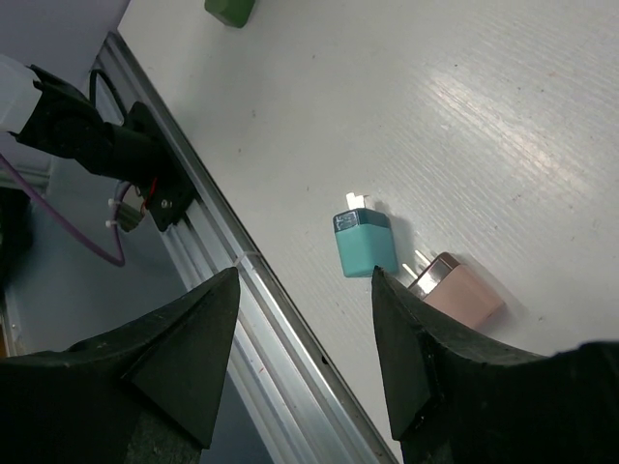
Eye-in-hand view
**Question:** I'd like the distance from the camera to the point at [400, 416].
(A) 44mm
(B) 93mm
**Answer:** (B)

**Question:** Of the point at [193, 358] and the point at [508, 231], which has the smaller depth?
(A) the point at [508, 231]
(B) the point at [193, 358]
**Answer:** (B)

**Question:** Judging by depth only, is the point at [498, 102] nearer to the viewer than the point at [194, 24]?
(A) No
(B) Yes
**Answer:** (B)

